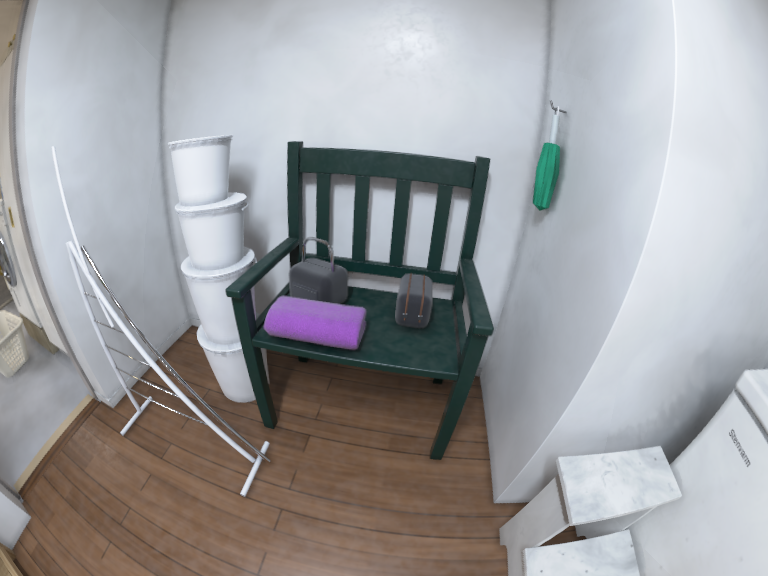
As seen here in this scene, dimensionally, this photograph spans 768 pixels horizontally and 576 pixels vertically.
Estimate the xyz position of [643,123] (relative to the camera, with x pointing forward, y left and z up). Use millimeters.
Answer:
(397, -525, 333)

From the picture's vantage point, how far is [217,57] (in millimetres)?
963

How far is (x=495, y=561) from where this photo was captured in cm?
69.4

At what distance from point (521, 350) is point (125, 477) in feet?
5.469

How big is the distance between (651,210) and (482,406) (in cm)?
119.7

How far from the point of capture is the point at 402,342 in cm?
98.1

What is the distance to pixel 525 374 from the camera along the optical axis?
3.121 ft

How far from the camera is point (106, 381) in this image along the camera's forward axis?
0.997m

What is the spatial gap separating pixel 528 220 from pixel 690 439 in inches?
46.42

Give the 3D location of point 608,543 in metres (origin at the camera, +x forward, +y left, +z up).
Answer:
(0.508, -0.675, -0.768)

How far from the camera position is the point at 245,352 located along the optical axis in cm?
95.2

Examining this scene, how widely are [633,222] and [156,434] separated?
1777 mm

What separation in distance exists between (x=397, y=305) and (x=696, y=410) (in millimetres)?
1177

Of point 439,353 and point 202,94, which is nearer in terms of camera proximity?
point 439,353

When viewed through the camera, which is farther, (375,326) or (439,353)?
(375,326)

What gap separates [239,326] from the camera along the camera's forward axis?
90.0cm

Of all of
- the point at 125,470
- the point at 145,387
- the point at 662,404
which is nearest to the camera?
the point at 662,404

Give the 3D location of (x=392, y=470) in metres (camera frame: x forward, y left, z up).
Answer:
(1.044, -0.033, -0.707)

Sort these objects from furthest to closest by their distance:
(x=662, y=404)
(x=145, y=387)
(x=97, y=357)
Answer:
(x=145, y=387), (x=97, y=357), (x=662, y=404)

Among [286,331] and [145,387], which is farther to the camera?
[145,387]

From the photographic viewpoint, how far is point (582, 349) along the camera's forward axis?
2.044 ft

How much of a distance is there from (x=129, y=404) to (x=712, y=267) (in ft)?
7.237

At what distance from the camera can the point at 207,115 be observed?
110.0 centimetres
